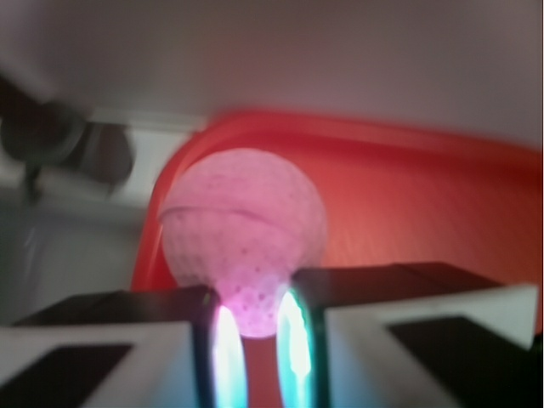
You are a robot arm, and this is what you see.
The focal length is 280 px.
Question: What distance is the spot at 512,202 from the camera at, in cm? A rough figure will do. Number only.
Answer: 14

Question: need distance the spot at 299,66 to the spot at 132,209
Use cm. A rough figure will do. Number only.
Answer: 12

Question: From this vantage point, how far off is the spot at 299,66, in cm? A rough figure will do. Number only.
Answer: 13

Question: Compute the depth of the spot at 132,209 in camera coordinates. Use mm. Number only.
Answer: 165

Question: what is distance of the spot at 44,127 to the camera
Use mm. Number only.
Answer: 126

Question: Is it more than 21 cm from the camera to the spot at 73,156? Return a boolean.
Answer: false

